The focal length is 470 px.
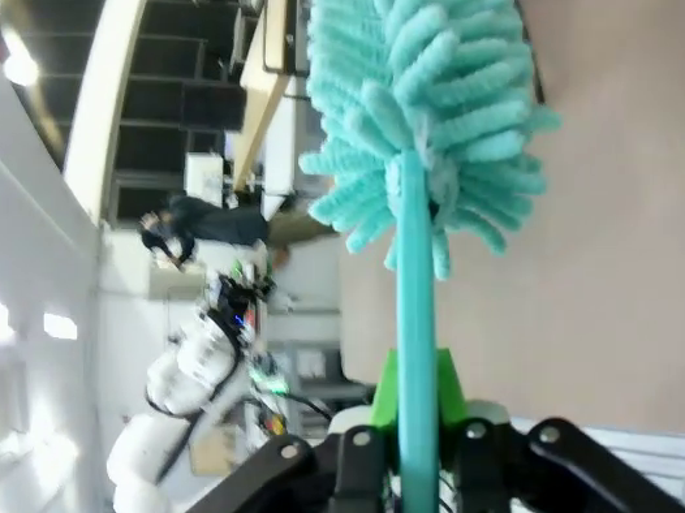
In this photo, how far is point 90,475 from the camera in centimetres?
451.5

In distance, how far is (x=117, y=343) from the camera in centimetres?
527.6

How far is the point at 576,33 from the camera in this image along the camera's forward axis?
485 millimetres

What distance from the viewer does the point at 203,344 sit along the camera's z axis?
41.65 inches

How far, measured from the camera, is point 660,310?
38.7cm

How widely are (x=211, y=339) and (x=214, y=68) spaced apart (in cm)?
585.6

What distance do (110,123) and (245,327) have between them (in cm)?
529.0

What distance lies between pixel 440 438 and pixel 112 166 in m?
6.20

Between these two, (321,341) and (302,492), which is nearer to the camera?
(302,492)

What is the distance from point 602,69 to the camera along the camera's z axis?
17.80 inches

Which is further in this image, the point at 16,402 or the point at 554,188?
the point at 16,402

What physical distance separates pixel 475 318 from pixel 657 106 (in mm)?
399

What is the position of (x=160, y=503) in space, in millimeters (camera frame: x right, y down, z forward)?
(-357, 481, 793)

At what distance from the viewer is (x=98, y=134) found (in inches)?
205.52

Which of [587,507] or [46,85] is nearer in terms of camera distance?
[587,507]

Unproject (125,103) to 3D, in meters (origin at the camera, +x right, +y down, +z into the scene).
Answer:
(-2.848, -1.985, 5.540)

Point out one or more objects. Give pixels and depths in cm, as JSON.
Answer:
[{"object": "duster", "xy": [412, 95], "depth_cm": 13.9}]

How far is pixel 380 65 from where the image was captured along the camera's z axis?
150 mm
